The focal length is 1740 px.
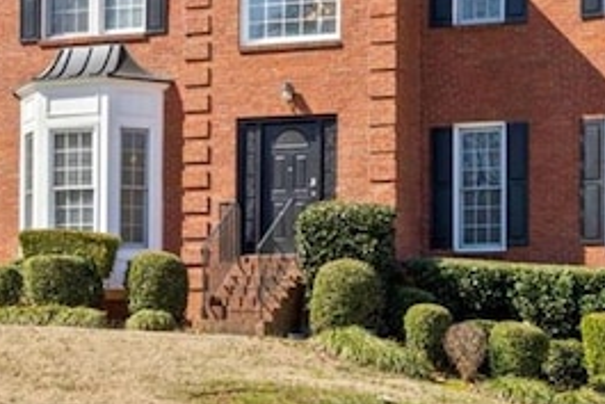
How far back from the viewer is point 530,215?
82.5 ft

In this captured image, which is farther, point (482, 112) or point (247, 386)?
point (482, 112)

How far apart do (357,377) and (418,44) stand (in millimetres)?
7536

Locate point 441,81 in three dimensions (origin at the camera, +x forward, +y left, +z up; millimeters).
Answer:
(25813, -2062, 1791)

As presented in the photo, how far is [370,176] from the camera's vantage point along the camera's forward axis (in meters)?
24.8

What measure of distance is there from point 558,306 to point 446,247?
289 cm

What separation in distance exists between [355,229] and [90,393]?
22.3 ft

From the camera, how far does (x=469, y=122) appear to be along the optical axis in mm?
25656

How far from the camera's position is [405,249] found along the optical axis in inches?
974

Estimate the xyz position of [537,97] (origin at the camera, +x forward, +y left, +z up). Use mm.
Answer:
(25252, -3398, 1519)

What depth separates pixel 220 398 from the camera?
17.7 meters

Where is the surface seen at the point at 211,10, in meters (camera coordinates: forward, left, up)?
(26.25, 1.38, 2.90)

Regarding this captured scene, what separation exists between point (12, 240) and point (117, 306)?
3249 millimetres

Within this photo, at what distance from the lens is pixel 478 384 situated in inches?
835

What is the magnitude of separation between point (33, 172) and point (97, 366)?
8.52 meters

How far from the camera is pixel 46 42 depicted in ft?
90.9

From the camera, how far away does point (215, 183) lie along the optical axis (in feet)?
85.5

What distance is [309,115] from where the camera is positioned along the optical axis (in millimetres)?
25543

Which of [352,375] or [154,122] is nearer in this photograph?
[352,375]

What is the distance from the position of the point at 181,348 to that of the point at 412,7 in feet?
24.2

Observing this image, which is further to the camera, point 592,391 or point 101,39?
point 101,39
